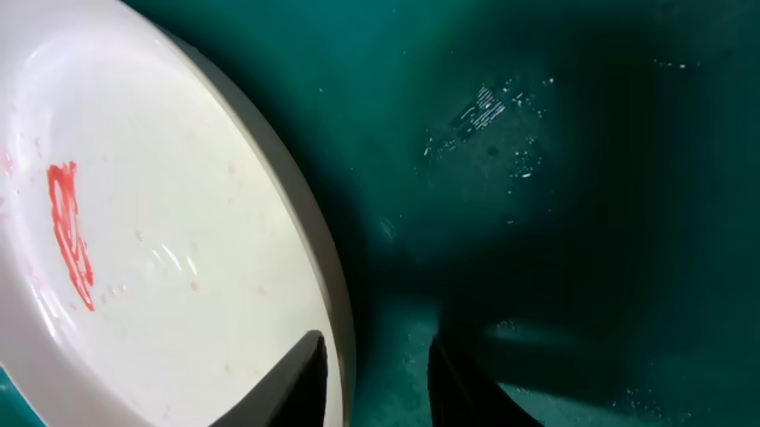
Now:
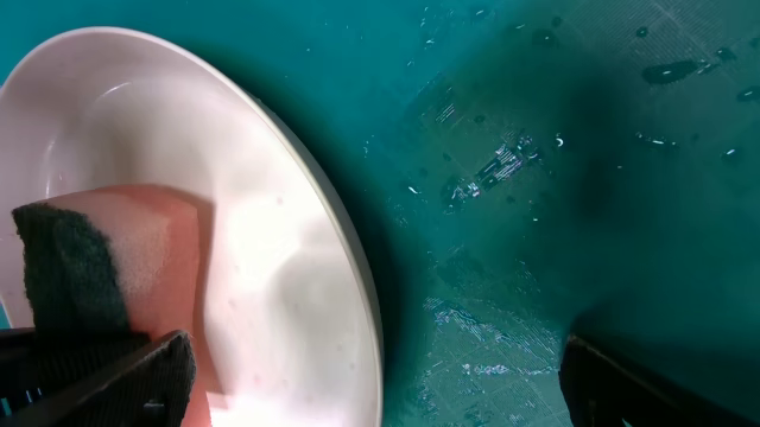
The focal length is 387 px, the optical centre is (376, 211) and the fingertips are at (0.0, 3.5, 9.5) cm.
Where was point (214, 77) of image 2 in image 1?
[146, 27]
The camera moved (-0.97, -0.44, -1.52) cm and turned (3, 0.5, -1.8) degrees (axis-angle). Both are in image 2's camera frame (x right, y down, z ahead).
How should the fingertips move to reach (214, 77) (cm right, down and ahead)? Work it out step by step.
Same point in image 1: (146, 27)
Lens distortion: small
Corrected for the turn = (146, 27) rotated by (-3, -0.5, 1.8) degrees = (152, 43)
Parallax in x = 152 − 214 = -62 px
Pixels from centre = 152 − 376 = -224 px
Depth = (focal length × move right − pixels from centre × move ahead) / parallax = (387 × (-0.97) − (-224) × (-1.52)) / (-62) = (-375.39 − 340.48) / (-62) = -715.87 / (-62) = 11.5 cm
Right of the camera = (x − centre x) × depth / focal length = (214 − 376) × 11.5 / 387 = -4.8 cm
Down from the camera = (y − centre y) × depth / focal length = (77 − 211) × 11.5 / 387 = -4.0 cm
From the fingertips = (right, down, depth) − fingertips = (-4.8, -4.0, 11.5) − (0.0, 3.5, 9.5) = (-4.8, -7.5, 2.0) cm
Between the fingers? no
